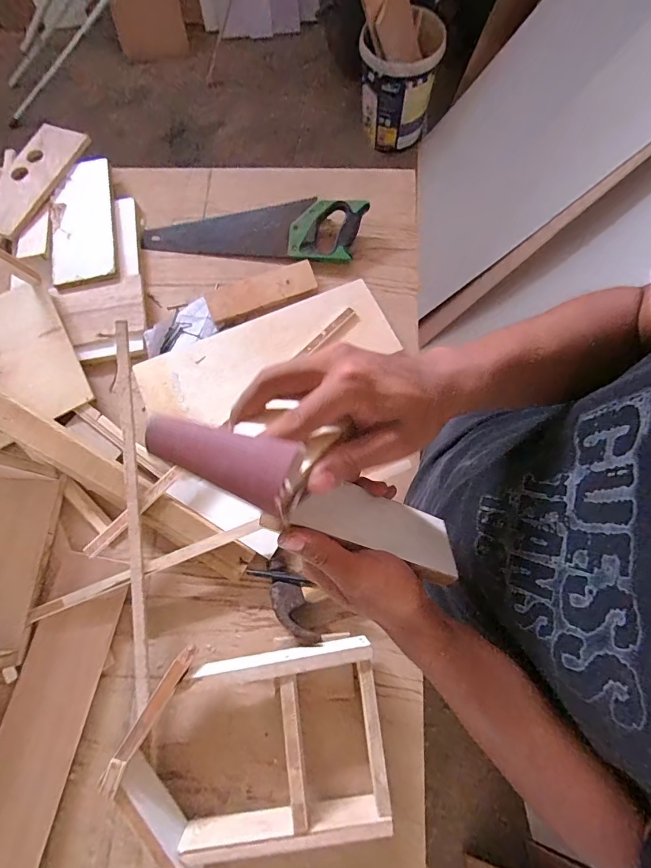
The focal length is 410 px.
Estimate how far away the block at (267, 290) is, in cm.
77.5
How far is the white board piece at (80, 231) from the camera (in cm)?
81.4
